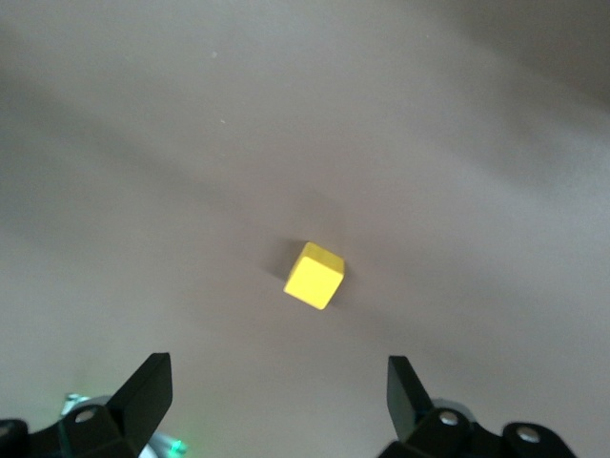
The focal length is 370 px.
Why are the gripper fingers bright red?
They aren't red, the gripper fingers are black.
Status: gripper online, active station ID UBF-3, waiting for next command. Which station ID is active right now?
The active station ID is UBF-3.
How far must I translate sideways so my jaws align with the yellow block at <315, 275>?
Right 2.1 cm
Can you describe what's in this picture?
A small yellow block sits on a plain grey surface, with two black gripper fingers at the bottom edge and a greenish glow near the left one.
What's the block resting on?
It's resting on a plain grey surface.
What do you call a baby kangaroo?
A joey
